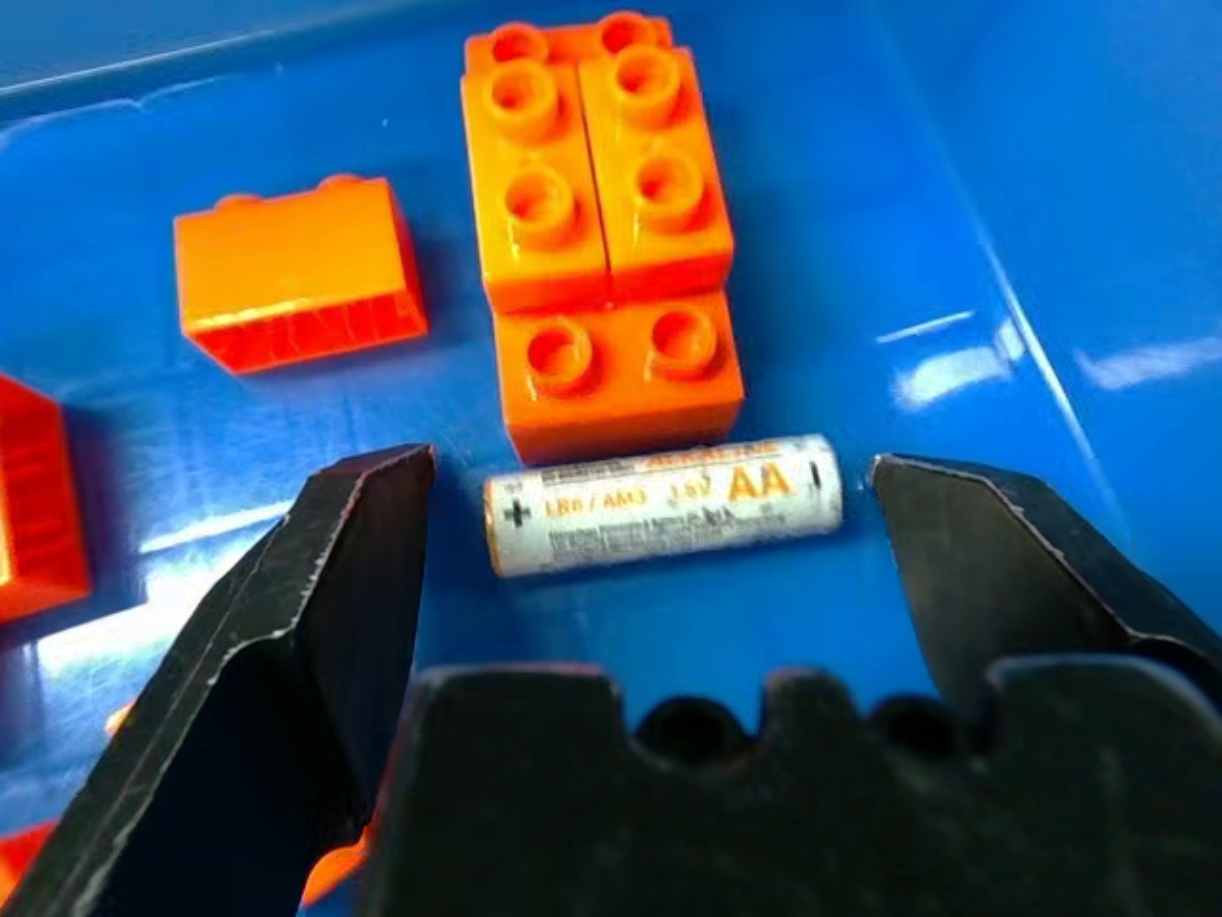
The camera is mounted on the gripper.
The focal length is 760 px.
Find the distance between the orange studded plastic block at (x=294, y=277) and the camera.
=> around 10.2 cm
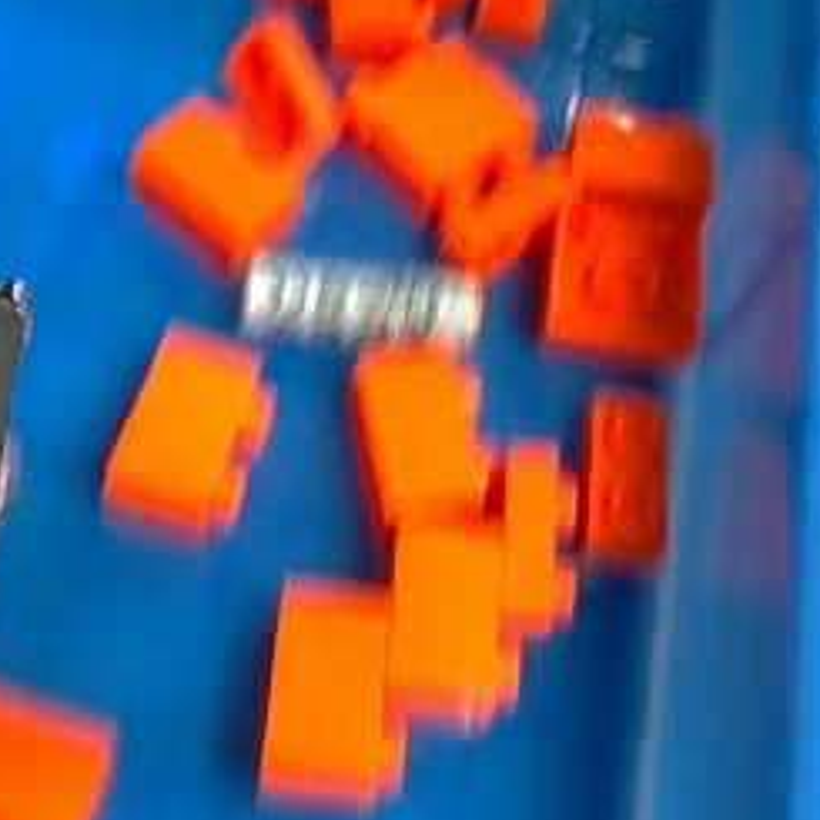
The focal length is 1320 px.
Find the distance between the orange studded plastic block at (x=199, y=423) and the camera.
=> around 22.5 cm
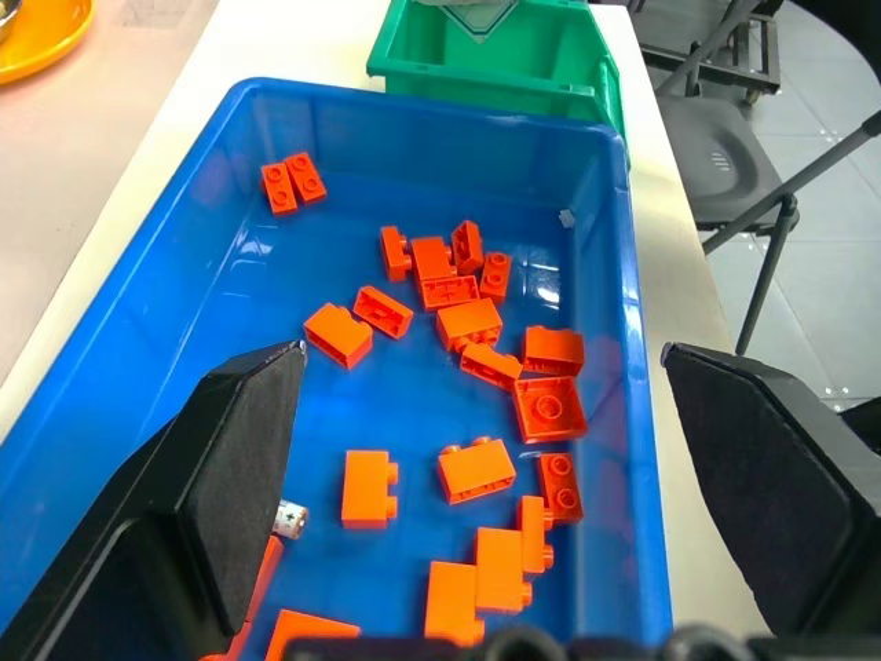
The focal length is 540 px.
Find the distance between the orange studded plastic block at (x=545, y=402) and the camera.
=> around 25.4 cm
